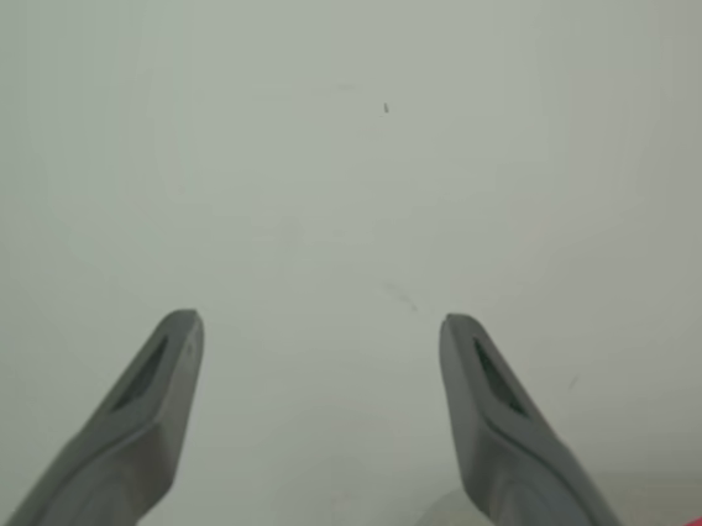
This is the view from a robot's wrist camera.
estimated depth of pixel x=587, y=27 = 0.468 m.
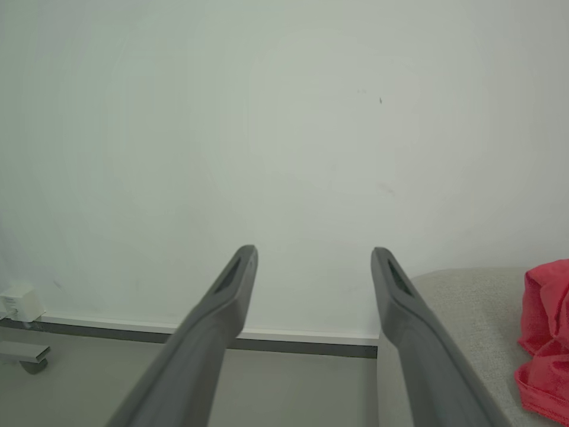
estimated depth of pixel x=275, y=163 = 0.576 m.
